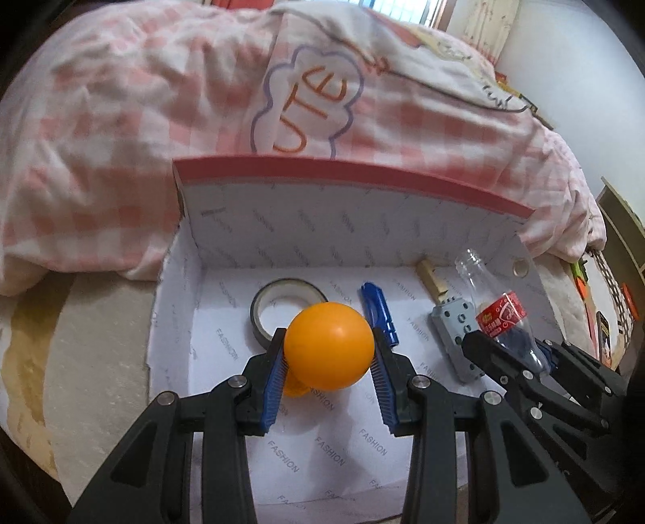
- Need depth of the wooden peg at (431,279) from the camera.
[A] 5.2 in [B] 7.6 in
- [B]
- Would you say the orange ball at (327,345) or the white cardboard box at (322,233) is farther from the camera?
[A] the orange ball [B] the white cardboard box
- [B]
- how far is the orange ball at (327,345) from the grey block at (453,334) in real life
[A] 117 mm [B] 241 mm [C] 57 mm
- [A]
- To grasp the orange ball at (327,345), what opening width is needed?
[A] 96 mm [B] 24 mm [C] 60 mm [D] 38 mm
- [D]
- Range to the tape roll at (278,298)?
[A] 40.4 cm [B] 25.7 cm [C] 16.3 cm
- [C]
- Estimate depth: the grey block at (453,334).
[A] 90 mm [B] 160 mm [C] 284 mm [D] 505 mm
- [B]
